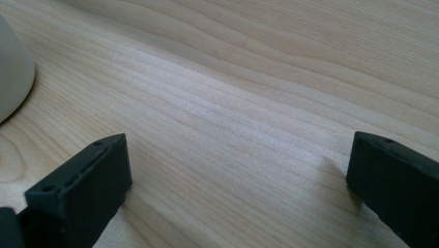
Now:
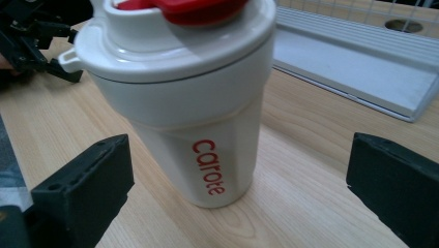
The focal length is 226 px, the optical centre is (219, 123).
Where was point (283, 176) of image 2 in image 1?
[92, 76]
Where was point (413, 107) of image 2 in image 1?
out of view
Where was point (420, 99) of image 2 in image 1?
out of view
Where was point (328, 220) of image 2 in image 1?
[151, 126]
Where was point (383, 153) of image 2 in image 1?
on the gripper
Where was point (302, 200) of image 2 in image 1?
[116, 106]
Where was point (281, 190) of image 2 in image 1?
[84, 98]
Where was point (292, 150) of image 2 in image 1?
[114, 37]
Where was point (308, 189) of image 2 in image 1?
[127, 88]
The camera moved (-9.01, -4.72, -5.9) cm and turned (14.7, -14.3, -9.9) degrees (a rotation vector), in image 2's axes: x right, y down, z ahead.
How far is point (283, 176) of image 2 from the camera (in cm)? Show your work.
Match in image 1: (92, 76)
Lens distortion: small
Without the rotation = (92, 76) rotated by (-14.7, 14.3, 9.9) degrees = (164, 122)
Parallax in x = 164 - 283 = -119 px
Pixels from centre = 164 - 219 = -55 px
Depth = (focal length * move right - pixels from centre * move ahead) / parallax = (226 * (-9.01) - (-55) * (-5.9)) / (-119) = (-2036.26 - 324.5) / (-119) = -2360.76 / (-119) = 19.8 cm
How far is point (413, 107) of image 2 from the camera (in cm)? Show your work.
Match in image 1: out of view, so can't triangulate
Depth by eye: about 21.1 cm
